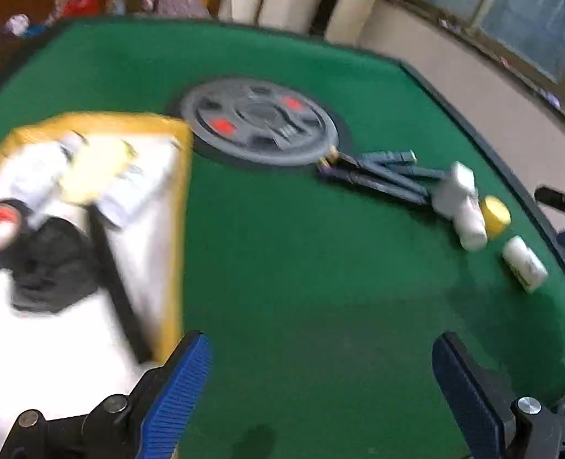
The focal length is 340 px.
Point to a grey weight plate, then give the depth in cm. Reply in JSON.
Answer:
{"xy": [261, 128], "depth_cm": 37.9}

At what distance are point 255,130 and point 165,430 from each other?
344 millimetres

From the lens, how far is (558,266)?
14.28 inches

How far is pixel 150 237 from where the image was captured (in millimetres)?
240

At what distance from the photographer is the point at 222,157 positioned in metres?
0.328

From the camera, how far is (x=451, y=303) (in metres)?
0.272

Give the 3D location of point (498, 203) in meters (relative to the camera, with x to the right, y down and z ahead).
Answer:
(0.262, -0.035, 0.351)

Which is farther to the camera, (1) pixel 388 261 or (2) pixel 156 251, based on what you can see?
(1) pixel 388 261

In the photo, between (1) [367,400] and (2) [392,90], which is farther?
(2) [392,90]

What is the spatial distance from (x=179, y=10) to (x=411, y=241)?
1951 mm

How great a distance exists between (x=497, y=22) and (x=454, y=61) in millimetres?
341

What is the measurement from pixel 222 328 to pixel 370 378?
0.106 m

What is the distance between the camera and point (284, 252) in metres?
0.268

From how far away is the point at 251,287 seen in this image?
239mm

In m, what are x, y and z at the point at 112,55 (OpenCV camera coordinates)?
(-0.284, -0.283, 0.447)

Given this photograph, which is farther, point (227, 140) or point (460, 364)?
point (227, 140)

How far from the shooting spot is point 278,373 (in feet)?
0.654

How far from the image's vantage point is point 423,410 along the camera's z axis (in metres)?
0.198
